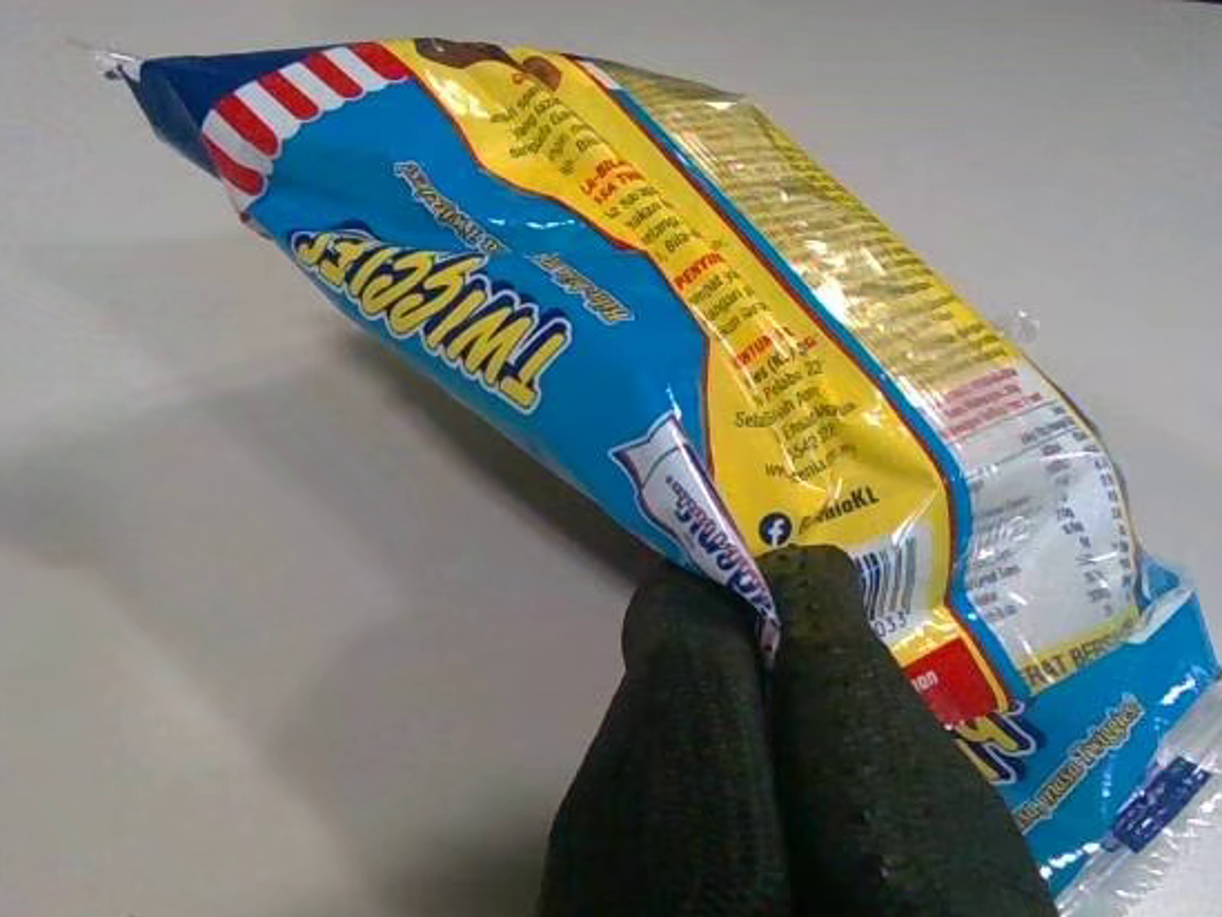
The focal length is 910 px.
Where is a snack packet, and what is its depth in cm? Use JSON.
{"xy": [691, 381], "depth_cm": 10.2}
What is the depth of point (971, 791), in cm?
6.4
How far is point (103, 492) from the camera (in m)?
0.140
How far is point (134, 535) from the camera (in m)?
0.135
